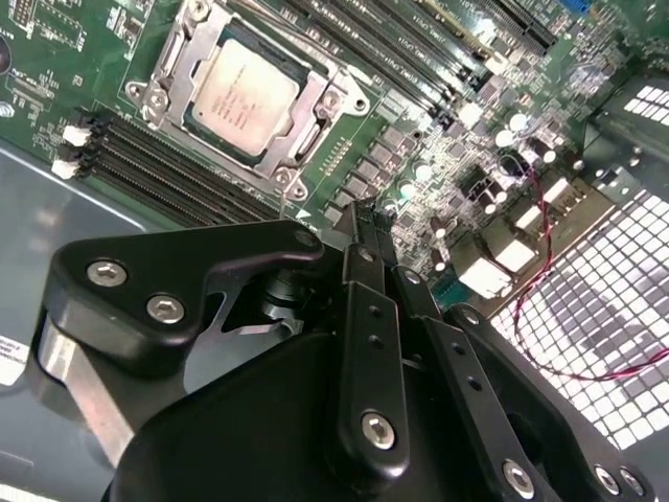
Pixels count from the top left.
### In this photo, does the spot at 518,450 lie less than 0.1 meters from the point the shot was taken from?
yes

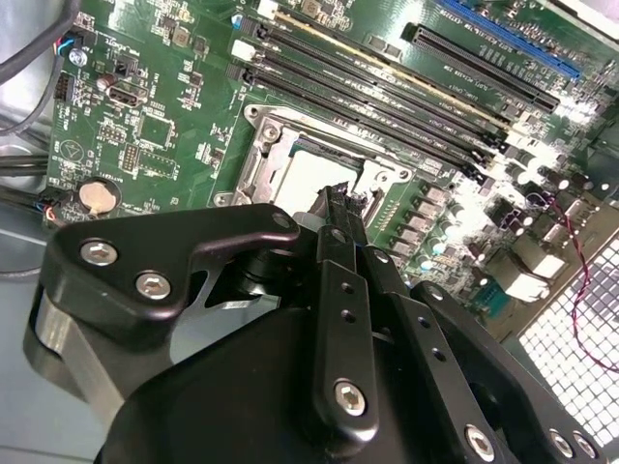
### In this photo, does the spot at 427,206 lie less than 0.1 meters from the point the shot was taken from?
no

